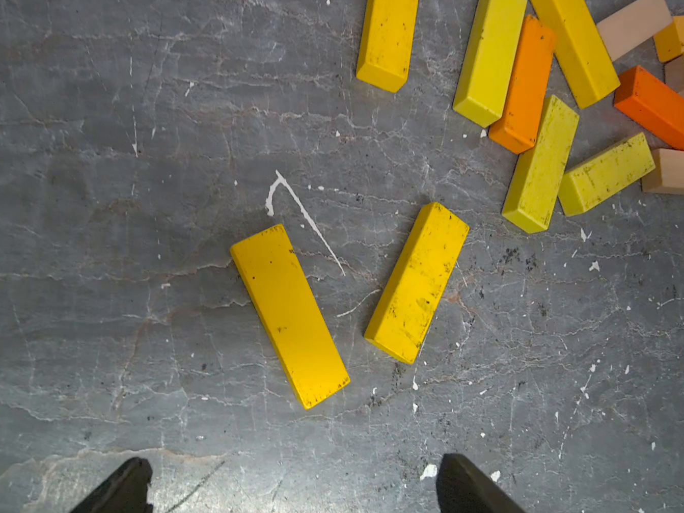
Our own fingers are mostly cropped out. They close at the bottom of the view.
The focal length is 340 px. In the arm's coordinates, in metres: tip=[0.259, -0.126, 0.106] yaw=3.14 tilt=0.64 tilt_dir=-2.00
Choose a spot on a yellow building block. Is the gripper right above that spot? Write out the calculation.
Yellow building block: pixel (492, 48)
Where the gripper would land: (245, 407)
Offset right in the image ≈ 0.161 m
Offset up in the image ≈ 0.214 m
Image right, in the arm's axes = (cos(yaw), sin(yaw)) = (cos(3.14), sin(3.14)) = (-1.000, 0.002)
Image up, in the arm's axes = (-sin(yaw), cos(yaw)) = (-0.002, -1.000)
Move = offset right * image right + offset up * image up = 0.161 * (-1.000, 0.002) + 0.214 * (-0.002, -1.000) = (-0.161, -0.214) m
New position = tip + move = (0.259, -0.126) + (-0.161, -0.214) = (0.098, -0.340) m
Length of the move = sqrt((-0.161)^2 + (-0.214)^2) = 0.268 m
Lined up (within 0.02 m)? 0.268 >= 0.02, so no
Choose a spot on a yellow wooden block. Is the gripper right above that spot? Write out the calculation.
Yellow wooden block: pixel (594, 181)
Where the gripper would land: (245, 407)
Offset right in the image ≈ 0.250 m
Offset up in the image ≈ 0.137 m
Image right, in the arm's axes = (cos(yaw), sin(yaw)) = (cos(3.14), sin(3.14)) = (-1.000, 0.002)
Image up, in the arm's axes = (-sin(yaw), cos(yaw)) = (-0.002, -1.000)
Move = offset right * image right + offset up * image up = 0.250 * (-1.000, 0.002) + 0.137 * (-0.002, -1.000) = (-0.250, -0.137) m
New position = tip + move = (0.259, -0.126) + (-0.250, -0.137) = (0.009, -0.263) m
Length of the move = sqrt((-0.250)^2 + (-0.137)^2) = 0.285 m
Lined up (within 0.02 m)? 0.285 >= 0.02, so no
